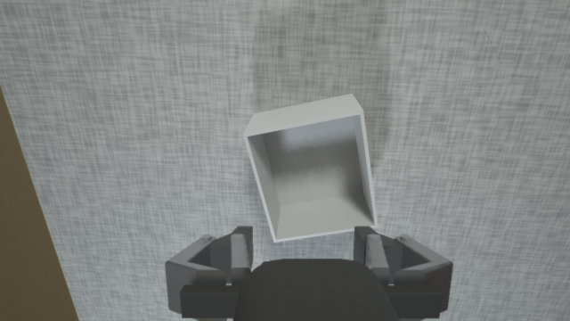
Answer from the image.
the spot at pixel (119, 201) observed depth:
38.5 centimetres.
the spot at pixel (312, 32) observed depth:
29.6 centimetres.
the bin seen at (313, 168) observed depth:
34.8 centimetres.
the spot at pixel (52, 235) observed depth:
41.2 centimetres.
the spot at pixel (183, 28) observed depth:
30.1 centimetres.
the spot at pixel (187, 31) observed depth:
30.2 centimetres.
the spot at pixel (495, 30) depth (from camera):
28.6 centimetres.
